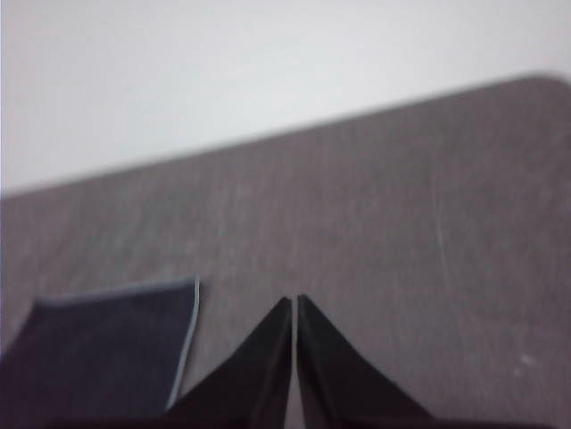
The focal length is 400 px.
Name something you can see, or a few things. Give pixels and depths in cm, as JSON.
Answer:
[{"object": "dark brown-grey table", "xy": [401, 224], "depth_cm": 47.2}, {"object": "cloth", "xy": [99, 343], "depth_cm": 43.4}]

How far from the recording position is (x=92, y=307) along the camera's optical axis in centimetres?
48.4

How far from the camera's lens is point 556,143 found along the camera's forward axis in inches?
20.62

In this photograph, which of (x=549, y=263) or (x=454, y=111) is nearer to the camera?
(x=549, y=263)

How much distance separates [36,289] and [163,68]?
402 millimetres

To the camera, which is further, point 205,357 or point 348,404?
point 205,357

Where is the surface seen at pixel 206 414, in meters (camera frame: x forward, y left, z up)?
(0.067, 0.014, -0.033)

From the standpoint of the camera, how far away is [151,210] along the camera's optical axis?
637 mm

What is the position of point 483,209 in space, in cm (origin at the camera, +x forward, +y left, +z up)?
(45.9, -21.5, 0.4)

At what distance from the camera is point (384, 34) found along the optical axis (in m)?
0.664

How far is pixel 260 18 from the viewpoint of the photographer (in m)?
0.652

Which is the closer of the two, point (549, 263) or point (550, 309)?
point (550, 309)

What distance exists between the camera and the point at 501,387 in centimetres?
30.3

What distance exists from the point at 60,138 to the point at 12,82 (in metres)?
0.119

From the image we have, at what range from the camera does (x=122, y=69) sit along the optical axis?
69.9 cm

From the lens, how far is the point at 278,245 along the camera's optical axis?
495mm

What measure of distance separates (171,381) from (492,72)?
2.243ft

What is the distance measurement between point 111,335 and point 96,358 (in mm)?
28
